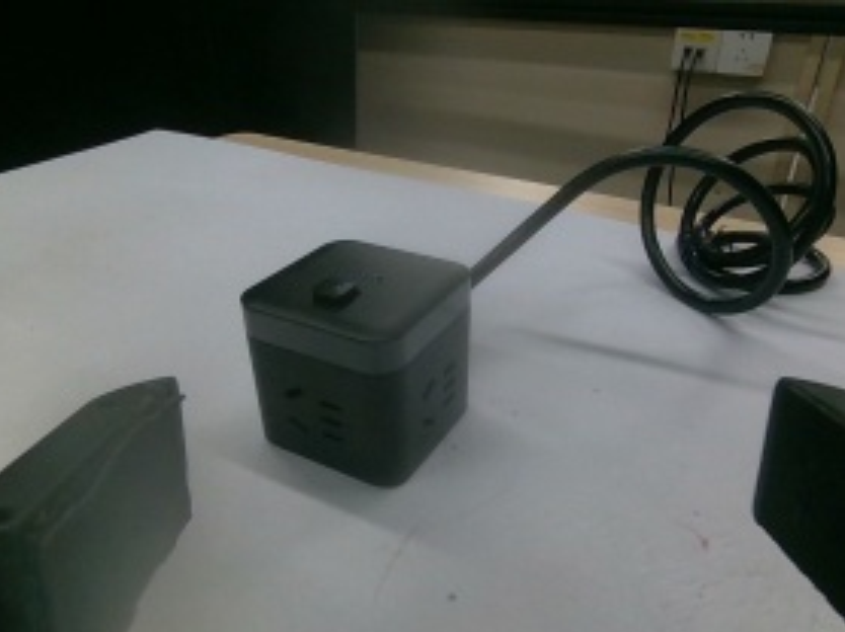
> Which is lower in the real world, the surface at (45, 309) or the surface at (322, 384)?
The surface at (45, 309)
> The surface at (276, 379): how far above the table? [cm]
3.2 cm
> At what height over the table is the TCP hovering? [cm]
8.5 cm
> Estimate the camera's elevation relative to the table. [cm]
15.2 cm
